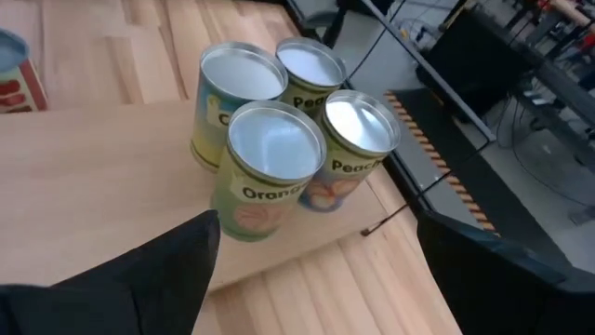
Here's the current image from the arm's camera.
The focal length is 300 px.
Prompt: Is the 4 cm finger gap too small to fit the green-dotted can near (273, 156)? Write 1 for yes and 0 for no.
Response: 1

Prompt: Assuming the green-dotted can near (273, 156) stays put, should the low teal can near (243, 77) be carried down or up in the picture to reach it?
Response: Down

